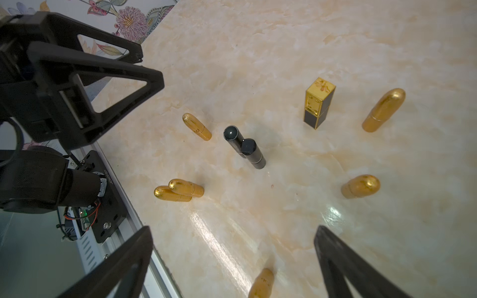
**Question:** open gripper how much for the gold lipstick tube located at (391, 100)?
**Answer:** Around 0.9 in.

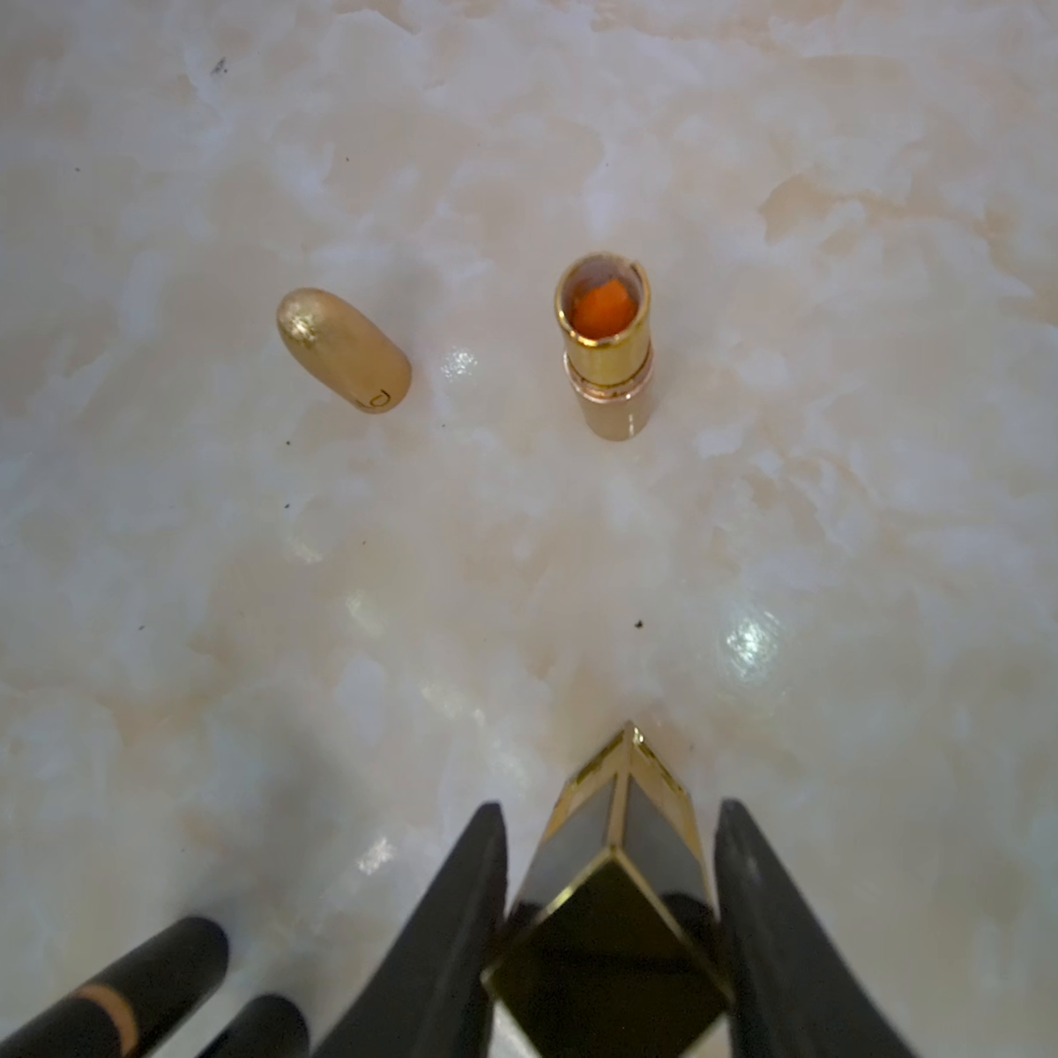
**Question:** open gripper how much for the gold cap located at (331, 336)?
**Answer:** Around 0.7 in.

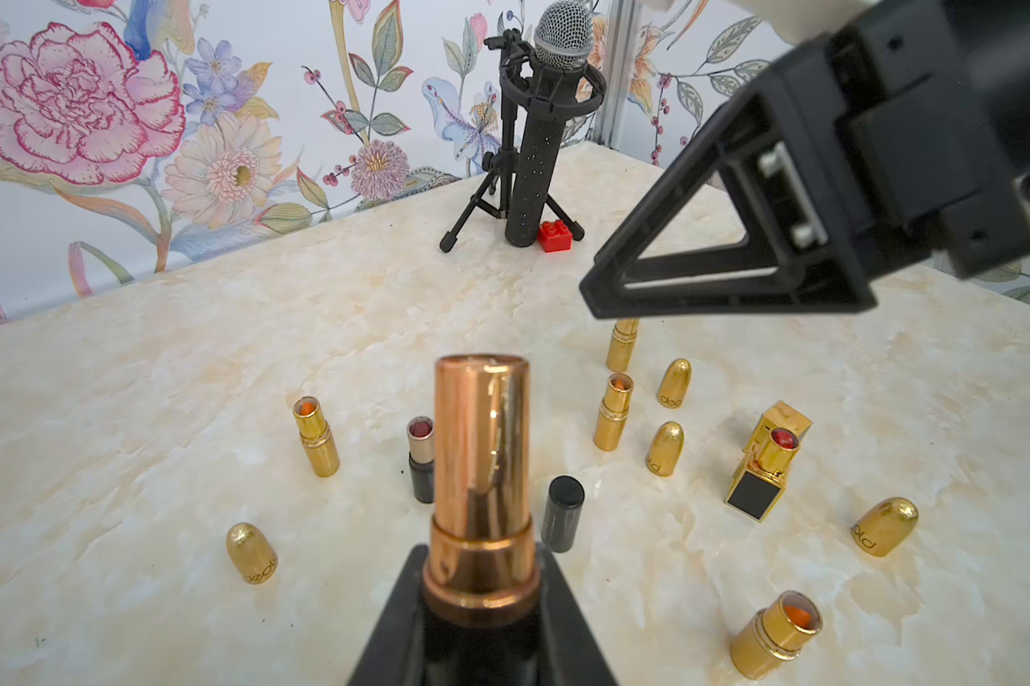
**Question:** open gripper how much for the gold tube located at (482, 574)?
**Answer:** Around 0.6 in.

